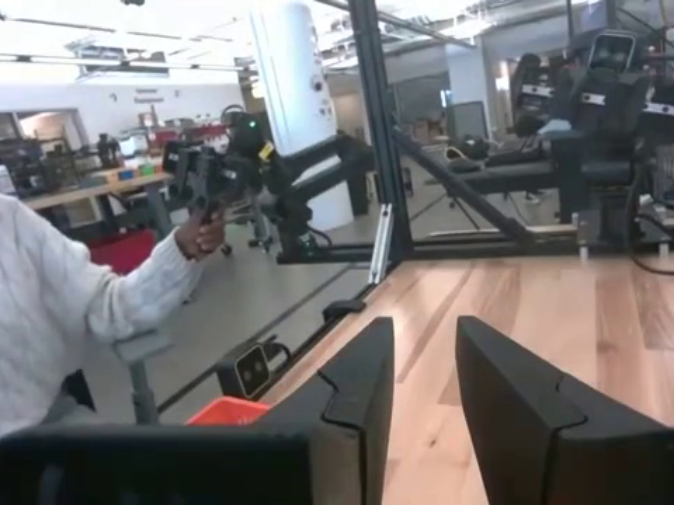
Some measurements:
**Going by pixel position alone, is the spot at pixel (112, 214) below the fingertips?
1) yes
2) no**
2

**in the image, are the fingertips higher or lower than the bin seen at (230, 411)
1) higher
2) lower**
1

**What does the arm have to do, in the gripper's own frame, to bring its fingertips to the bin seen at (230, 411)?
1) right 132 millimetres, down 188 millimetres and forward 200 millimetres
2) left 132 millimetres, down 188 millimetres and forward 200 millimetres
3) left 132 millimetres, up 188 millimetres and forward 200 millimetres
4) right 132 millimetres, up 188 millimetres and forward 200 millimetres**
2

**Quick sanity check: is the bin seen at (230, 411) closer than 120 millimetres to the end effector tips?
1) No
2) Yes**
1

